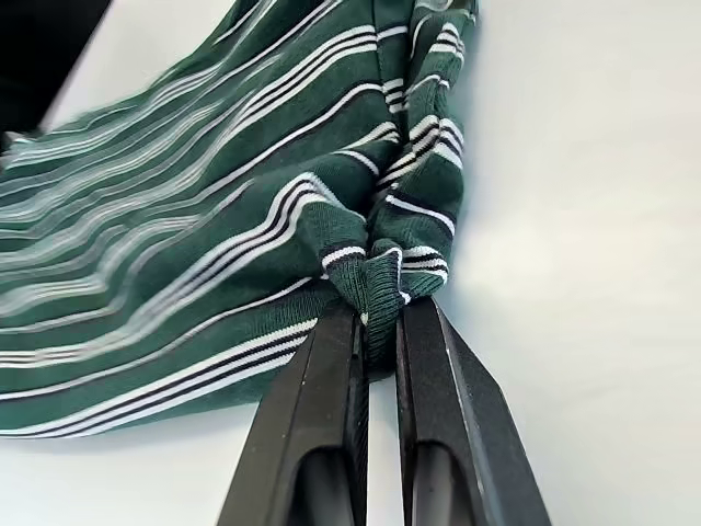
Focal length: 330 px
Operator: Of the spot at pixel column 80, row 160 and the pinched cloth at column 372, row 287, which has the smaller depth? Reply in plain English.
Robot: In this photo, of the spot at pixel column 80, row 160 and the pinched cloth at column 372, row 287, the one closer to the camera is the pinched cloth at column 372, row 287.
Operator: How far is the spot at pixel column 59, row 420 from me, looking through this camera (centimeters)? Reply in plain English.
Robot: The spot at pixel column 59, row 420 appears at a camera distance of 14.5 cm.
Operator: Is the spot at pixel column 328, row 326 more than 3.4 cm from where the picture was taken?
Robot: yes
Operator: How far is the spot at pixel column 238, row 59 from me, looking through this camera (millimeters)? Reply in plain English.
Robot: The estimated depth of the spot at pixel column 238, row 59 from the camera is 211 mm.
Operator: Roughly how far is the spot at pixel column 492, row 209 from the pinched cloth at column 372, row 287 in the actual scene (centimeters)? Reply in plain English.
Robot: A string stretched from the spot at pixel column 492, row 209 to the pinched cloth at column 372, row 287 would measure 5.5 cm.
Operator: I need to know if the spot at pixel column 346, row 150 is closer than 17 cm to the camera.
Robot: yes
